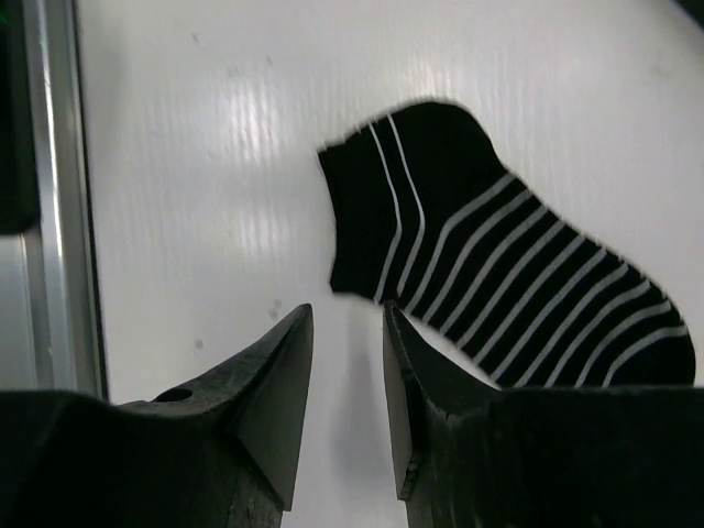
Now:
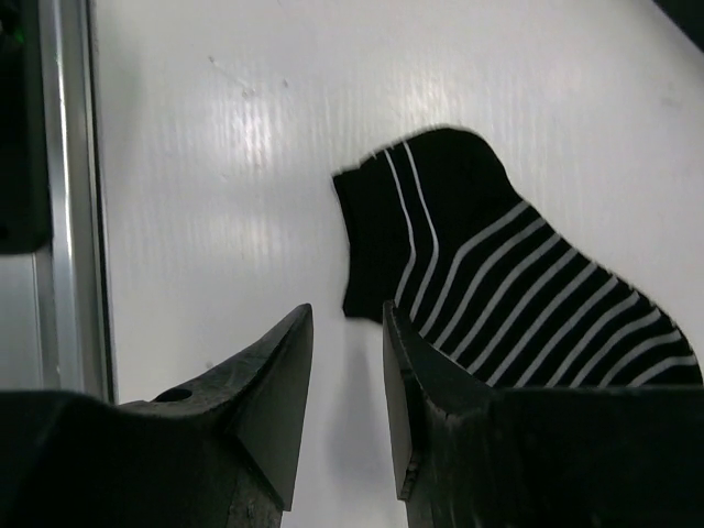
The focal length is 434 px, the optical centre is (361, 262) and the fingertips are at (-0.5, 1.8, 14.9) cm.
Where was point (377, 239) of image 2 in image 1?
[363, 213]
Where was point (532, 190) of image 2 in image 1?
[520, 166]
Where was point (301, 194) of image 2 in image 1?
[287, 170]
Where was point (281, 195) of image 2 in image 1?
[266, 172]
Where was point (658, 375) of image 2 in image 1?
[649, 346]
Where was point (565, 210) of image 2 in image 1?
[554, 186]
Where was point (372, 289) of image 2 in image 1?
[358, 263]
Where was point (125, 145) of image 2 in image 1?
[112, 125]
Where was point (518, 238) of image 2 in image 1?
[505, 210]
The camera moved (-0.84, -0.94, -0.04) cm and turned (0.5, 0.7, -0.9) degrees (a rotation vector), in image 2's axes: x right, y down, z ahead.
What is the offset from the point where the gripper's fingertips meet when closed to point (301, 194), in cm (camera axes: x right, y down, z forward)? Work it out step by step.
Same point in image 1: (287, 170)
Lens distortion: small
Corrected for the turn = (287, 170) rotated by (-0.5, -0.7, 0.9) degrees = (283, 173)
Shift in y = 173 - 194 = -21 px
Pixels from centre = 173 - 262 = -89 px
Depth = (focal length · move down - pixels from centre · move ahead) / shift = (434 · (-0.94) - (-89) · (-0.04)) / (-21) = (-407.96 - 3.56) / (-21) = -411.52 / (-21) = 19.6 cm
Right of the camera = (x - centre x) · depth / focal length = (301 - 361) · 19.6 / 434 = -2.7 cm
Down from the camera = (y - centre y) · depth / focal length = (194 - 262) · 19.6 / 434 = -3.1 cm
From the fingertips = (right, down, depth) - fingertips = (-2.7, -3.1, 19.6) - (-0.5, 1.8, 14.9) = (-2.2, -4.9, 4.7) cm
If I closed now, would that point be between the fingertips? no
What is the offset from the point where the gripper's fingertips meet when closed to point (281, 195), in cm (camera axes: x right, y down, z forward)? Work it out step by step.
Same point in image 1: (266, 172)
Lens distortion: small
Corrected for the turn = (266, 172) rotated by (-0.5, -0.7, 0.9) degrees = (262, 174)
Shift in y = 174 - 195 = -21 px
Pixels from centre = 174 - 262 = -88 px
Depth = (focal length · move down - pixels from centre · move ahead) / shift = (434 · (-0.94) - (-88) · (-0.04)) / (-21) = (-407.96 - 3.52) / (-21) = -411.48 / (-21) = 19.6 cm
Right of the camera = (x - centre x) · depth / focal length = (281 - 361) · 19.6 / 434 = -3.6 cm
Down from the camera = (y - centre y) · depth / focal length = (195 - 262) · 19.6 / 434 = -3.0 cm
From the fingertips = (right, down, depth) - fingertips = (-3.6, -3.0, 19.6) - (-0.5, 1.8, 14.9) = (-3.1, -4.8, 4.7) cm
If I closed now, would that point be between the fingertips? no
